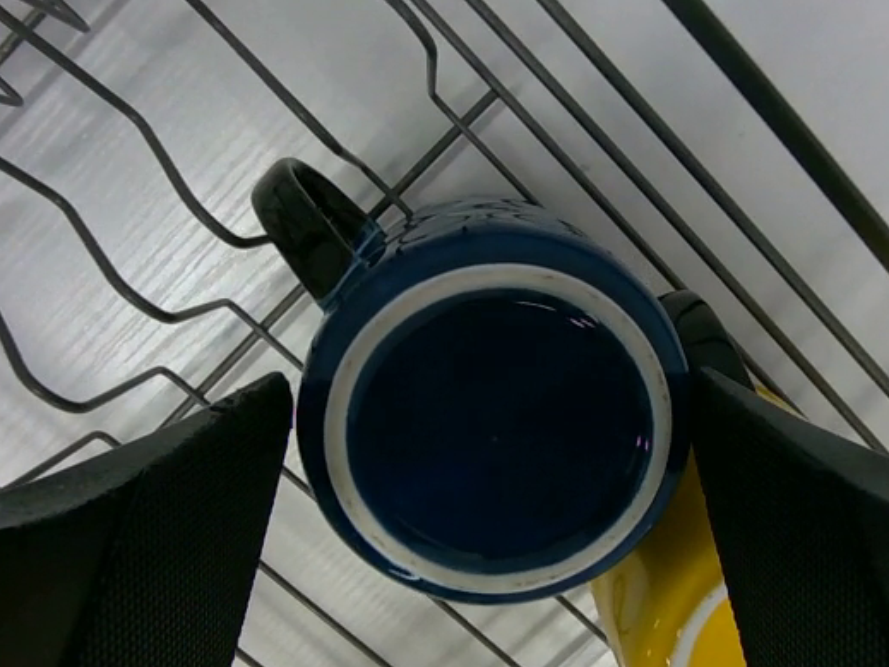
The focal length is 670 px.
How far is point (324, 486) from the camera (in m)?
0.133
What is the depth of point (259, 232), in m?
0.226
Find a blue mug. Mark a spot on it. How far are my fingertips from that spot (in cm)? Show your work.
Where the fingertips would meet: at (484, 385), depth ~ 14.9 cm
Blue mug: at (495, 417), depth ~ 13.4 cm
Forward = object depth - fingertip depth = 13.4 - 14.9 = -1.5 cm
Right of the fingertips ~ 0.3 cm
Down from the fingertips ~ 0.5 cm
Distance = sqrt(forward**2 + right**2 + down**2) = sqrt((-1.5)**2 + 0.3**2 + 0.5**2) = 1.6 cm
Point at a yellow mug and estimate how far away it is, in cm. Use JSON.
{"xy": [679, 642], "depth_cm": 14.5}
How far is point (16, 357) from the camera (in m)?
0.229
